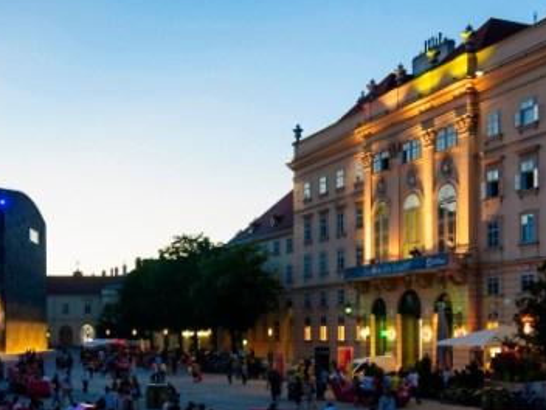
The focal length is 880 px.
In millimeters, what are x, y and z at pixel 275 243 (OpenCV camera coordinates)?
(87, 3424, 78646)

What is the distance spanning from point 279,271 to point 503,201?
3061 cm

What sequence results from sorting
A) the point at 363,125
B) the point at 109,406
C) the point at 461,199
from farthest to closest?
the point at 363,125
the point at 461,199
the point at 109,406

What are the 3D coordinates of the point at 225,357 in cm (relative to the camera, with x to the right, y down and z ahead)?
(-325, 1040, 5943)

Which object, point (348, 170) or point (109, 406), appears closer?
point (109, 406)

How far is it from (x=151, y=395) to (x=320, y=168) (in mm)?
36099

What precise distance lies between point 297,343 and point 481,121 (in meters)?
26.4

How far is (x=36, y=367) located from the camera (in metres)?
43.4

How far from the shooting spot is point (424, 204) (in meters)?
54.1

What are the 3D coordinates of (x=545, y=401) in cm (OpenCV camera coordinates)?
(968, 712, 3307)

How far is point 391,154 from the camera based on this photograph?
189 feet

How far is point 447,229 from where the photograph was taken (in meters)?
52.2

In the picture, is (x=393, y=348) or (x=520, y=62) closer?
(x=520, y=62)

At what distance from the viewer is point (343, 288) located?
6250cm

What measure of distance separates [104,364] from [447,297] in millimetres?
24908

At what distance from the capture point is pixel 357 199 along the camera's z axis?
6171 cm

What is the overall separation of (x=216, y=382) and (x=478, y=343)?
17017mm

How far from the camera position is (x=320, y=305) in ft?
216

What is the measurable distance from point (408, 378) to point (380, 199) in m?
22.2

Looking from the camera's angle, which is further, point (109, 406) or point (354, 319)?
point (354, 319)

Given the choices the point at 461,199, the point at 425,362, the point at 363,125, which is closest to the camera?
the point at 425,362

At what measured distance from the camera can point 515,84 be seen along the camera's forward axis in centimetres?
4744

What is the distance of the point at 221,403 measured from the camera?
36.5 m
